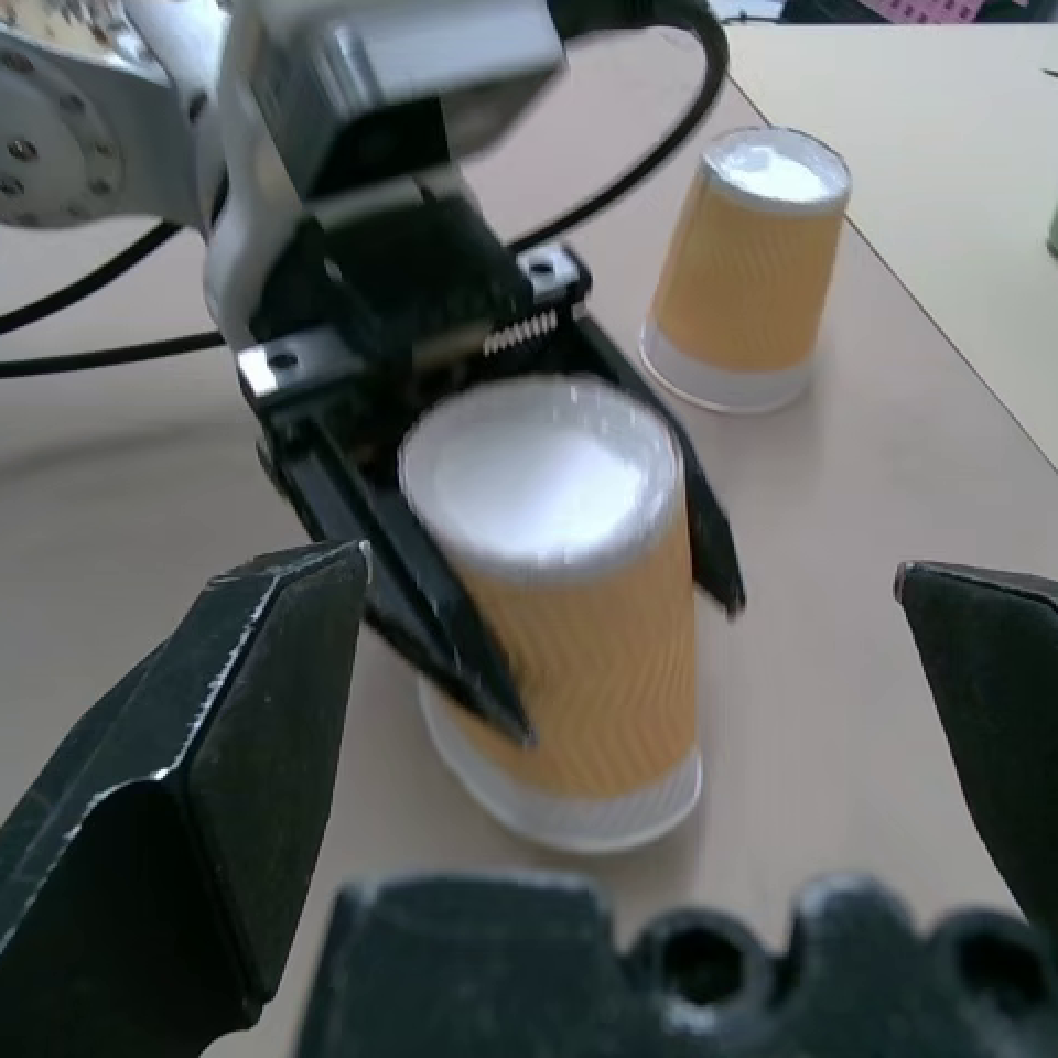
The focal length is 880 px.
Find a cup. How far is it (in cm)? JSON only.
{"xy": [556, 607], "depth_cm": 16.5}
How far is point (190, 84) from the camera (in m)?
0.217
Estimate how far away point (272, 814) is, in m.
0.070
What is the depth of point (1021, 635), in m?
0.079
